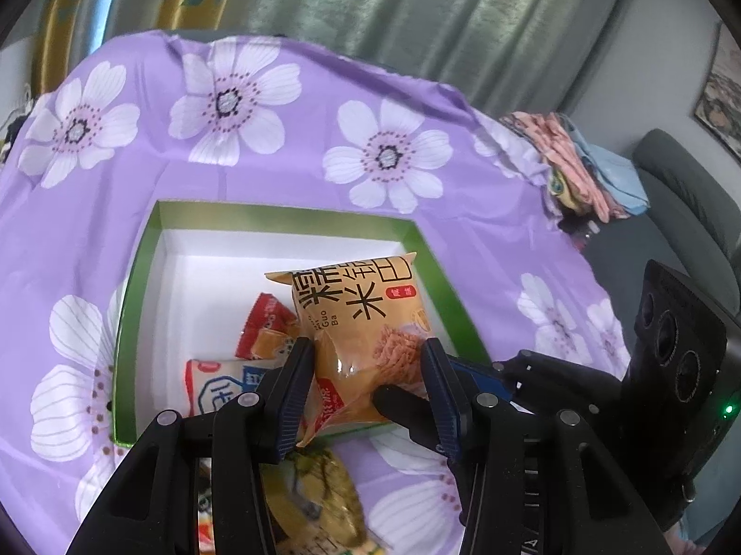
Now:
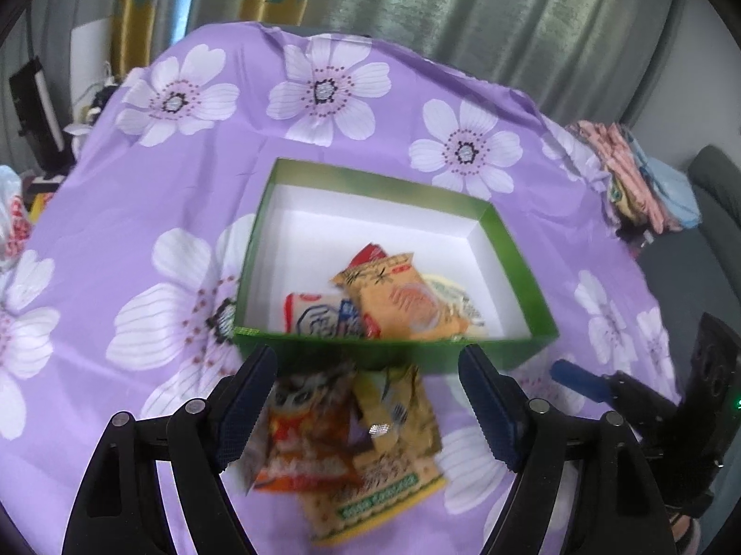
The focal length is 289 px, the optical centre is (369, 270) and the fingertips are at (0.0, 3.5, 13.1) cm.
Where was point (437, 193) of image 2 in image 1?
[347, 218]
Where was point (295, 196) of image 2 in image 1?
[187, 240]
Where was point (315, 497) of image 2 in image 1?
out of view
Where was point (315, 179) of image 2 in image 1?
[205, 219]
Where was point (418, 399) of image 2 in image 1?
[332, 491]
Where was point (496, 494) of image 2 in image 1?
[446, 548]
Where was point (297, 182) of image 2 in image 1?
[185, 224]
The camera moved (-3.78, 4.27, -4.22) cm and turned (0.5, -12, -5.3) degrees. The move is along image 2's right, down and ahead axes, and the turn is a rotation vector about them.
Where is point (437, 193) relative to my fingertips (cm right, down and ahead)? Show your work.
Match in image 1: (347, 218)
Lens distortion: too large to triangulate
Depth by eye: about 32.7 cm
Right of the camera: about 8.0 cm
Down from the camera: about -9.2 cm
Offset = (right, down, depth) - fingertips = (8.0, -9.2, 32.7) - (0.0, 3.5, 13.1) = (8.0, -12.7, 19.6) cm
Is that point where the fingertips would close? no
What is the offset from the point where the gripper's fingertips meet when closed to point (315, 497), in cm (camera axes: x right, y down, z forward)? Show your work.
Match in image 1: out of view, so can't triangulate
Depth by eye: about 13.9 cm
Right of the camera: about -3.4 cm
Down from the camera: about 14.4 cm
Offset = (right, down, depth) - fingertips = (-3.4, 14.4, 13.9) - (0.0, 3.5, 13.1) = (-3.4, 10.9, 0.8) cm
Is that point where the fingertips would close? no
